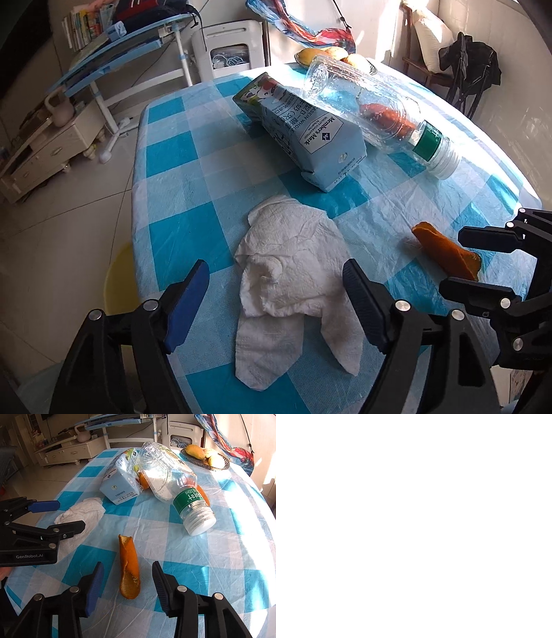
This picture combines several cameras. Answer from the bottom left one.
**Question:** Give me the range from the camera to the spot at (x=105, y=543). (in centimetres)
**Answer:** 15.4 centimeters

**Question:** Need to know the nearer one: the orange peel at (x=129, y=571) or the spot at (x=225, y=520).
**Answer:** The orange peel at (x=129, y=571)

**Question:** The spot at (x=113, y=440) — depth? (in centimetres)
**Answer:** 119.4 centimeters

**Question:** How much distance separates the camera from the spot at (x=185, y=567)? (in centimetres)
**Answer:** 12.9 centimeters

